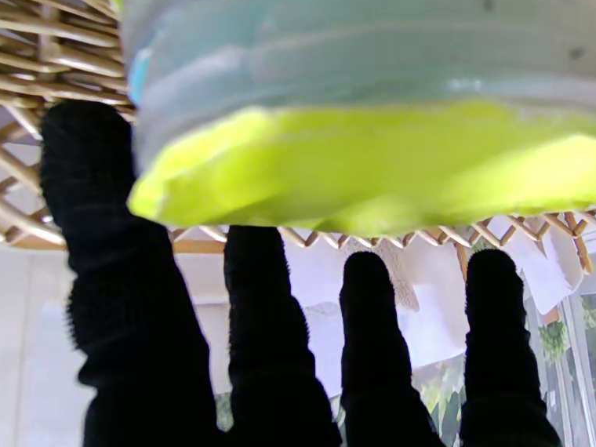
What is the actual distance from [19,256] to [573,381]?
0.97m

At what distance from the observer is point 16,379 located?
31.0cm

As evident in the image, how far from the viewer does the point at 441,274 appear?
48.5 cm

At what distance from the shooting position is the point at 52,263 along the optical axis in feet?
1.08

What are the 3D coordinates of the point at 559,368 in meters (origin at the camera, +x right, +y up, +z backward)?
(0.525, -0.293, -0.813)

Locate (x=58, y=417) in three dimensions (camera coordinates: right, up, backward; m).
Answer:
(-0.157, -0.128, -0.316)

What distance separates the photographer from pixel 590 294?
0.92m

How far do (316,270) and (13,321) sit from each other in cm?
22.6

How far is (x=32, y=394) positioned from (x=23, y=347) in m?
0.03

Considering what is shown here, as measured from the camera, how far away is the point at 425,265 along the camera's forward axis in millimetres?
471

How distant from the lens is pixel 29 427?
309 millimetres

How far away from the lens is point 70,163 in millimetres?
75

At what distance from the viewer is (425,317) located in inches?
19.15

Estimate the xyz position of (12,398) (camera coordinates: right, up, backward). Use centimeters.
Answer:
(-18.1, -11.2, -30.8)

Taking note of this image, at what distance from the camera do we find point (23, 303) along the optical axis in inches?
12.54
